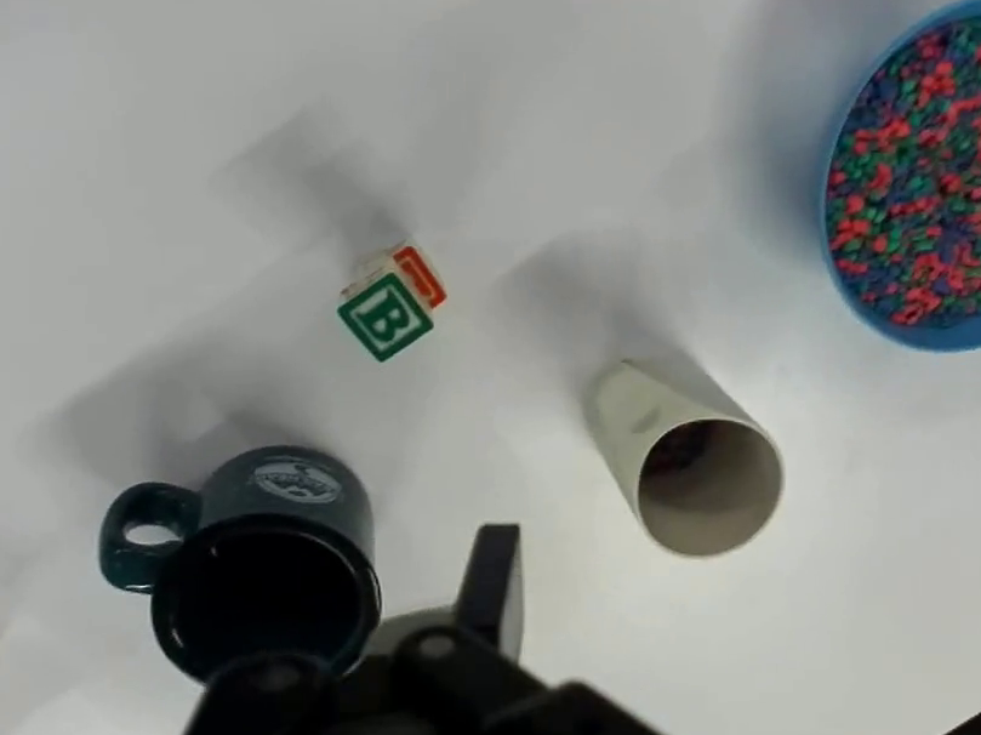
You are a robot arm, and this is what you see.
With pixel x increasing to the right, is the image centre's x minus the handle at (152, 505)'s x-coordinate negative or positive?
positive
If the cup at (691, 456) were slid straight up to the top edge of the photo, would it still be in the left half?
no
To drag the cup at (691, 456) toward the middle of the image, which side of it do you hold, left or right?
left
